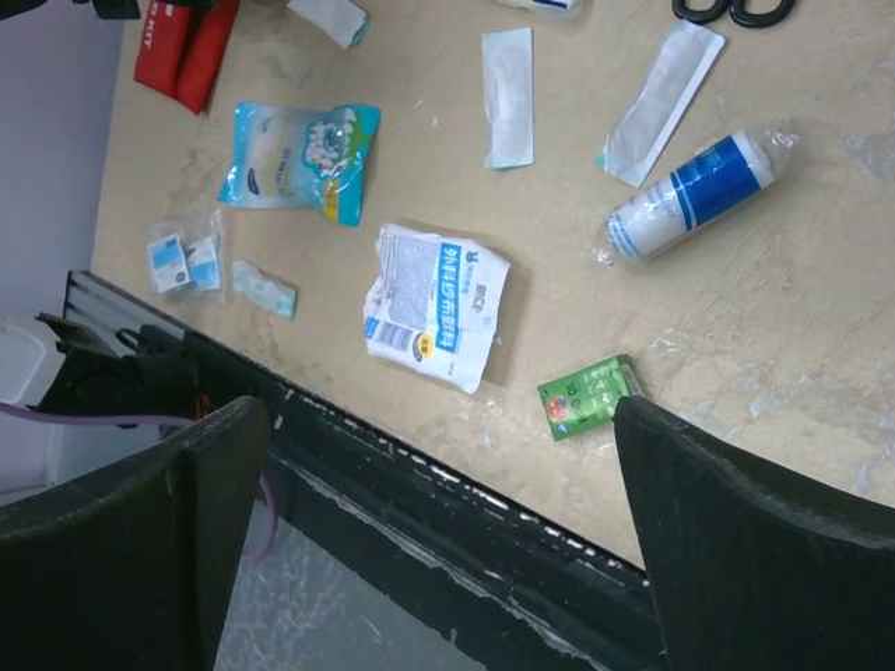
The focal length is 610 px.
Query: Which sits further from the lens, the small green box or the white packet seen at x=432, y=301?
Result: white packet
Query: Is the small green box's width under 2.1 cm? Write 1 for yes and 0 for no.
Result: 0
Query: Estimate the actual length of the small green box. Give it in centimetres. Just the number.
Result: 5.7
Query: what is distance between the pale blue packet seen at x=301, y=147 and the white packet seen at x=432, y=301
Give it in centimetres. Just the number.
Result: 18.4
